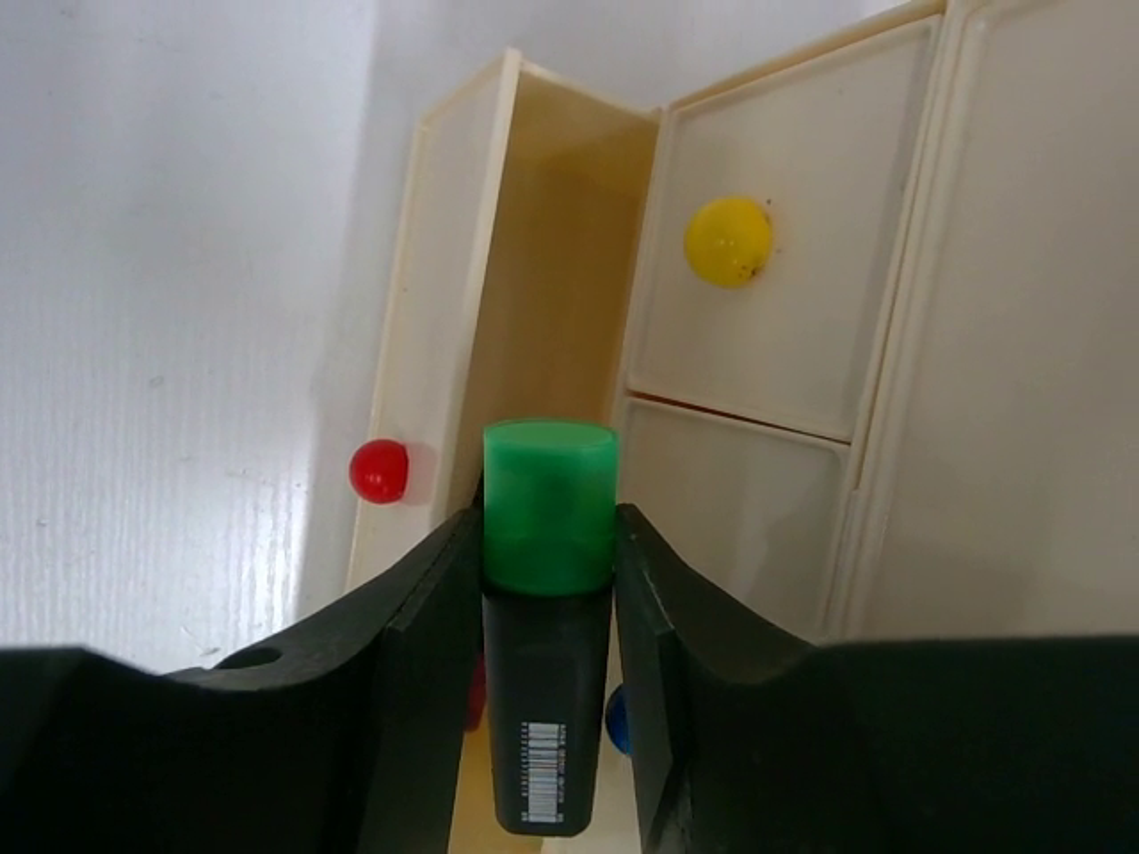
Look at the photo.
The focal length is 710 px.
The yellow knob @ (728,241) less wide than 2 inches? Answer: yep
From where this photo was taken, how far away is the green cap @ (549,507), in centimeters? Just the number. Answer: 12.8
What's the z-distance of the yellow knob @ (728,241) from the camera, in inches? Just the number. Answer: 5.8
